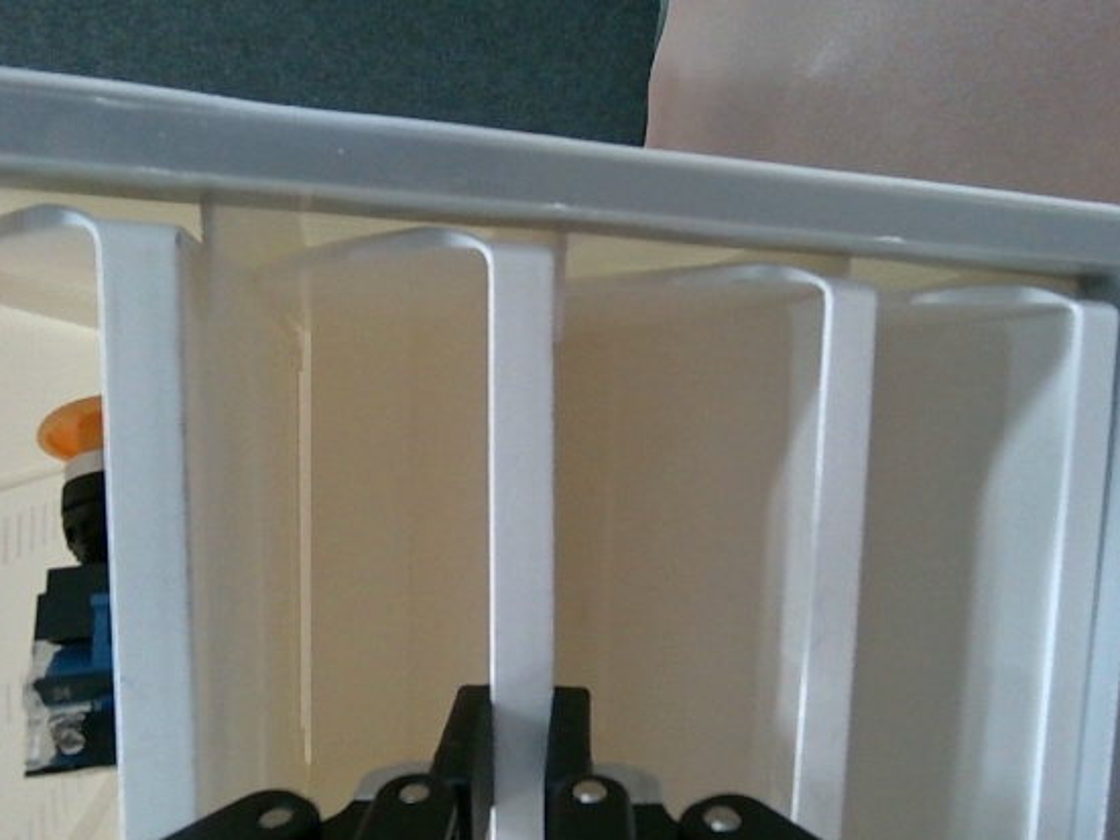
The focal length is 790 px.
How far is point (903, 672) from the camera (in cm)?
23.3
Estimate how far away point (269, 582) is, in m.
0.190
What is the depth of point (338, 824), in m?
0.117
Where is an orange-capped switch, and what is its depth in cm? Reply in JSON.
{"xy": [68, 432], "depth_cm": 16.9}
